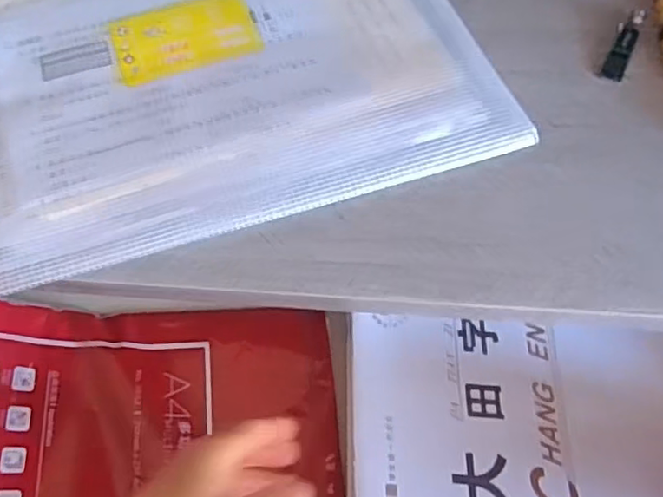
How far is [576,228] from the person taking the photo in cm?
33.8

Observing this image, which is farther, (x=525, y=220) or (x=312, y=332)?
(x=312, y=332)

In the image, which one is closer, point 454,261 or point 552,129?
point 454,261

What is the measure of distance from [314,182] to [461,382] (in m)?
0.175

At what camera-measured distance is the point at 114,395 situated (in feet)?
1.222

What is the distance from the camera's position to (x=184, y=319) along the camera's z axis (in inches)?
16.07

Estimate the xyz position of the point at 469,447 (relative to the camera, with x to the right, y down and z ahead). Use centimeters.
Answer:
(8.2, 12.3, 39.2)

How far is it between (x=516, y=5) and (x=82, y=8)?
11.06 inches

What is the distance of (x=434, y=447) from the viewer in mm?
387

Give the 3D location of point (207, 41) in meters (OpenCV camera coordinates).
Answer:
(-0.078, -0.131, 0.355)

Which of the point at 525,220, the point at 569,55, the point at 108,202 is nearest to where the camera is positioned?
the point at 108,202

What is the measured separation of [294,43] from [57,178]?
166 millimetres

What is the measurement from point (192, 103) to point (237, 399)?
19.8cm

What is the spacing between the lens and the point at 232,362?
401mm

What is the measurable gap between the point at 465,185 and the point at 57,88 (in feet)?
0.807

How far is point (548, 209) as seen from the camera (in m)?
0.340

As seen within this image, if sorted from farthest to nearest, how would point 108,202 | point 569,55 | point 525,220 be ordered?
point 569,55, point 525,220, point 108,202

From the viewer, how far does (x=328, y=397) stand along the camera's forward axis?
0.397m

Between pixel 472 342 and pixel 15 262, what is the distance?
29.4 cm

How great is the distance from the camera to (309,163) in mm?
324

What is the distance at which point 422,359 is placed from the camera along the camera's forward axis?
40.7 cm

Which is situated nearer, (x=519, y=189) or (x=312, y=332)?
(x=519, y=189)

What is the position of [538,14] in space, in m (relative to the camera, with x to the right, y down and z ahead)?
(0.126, -0.149, 0.398)
